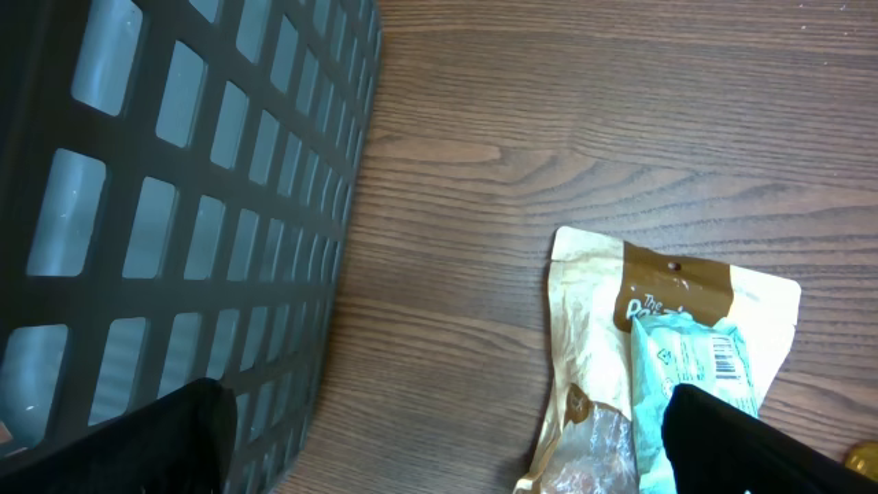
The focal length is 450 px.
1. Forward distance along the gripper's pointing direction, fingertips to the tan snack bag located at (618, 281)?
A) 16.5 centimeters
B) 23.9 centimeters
A
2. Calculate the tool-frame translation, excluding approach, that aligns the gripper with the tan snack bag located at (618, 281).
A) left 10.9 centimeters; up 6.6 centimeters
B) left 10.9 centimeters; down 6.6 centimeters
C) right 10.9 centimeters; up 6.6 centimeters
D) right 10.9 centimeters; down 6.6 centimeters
D
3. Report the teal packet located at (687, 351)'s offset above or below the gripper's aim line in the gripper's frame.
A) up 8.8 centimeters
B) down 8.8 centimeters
B
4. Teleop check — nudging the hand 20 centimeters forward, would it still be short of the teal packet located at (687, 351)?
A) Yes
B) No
B
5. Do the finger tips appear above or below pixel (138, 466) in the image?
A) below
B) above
B
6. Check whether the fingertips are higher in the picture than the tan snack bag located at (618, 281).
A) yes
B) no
B
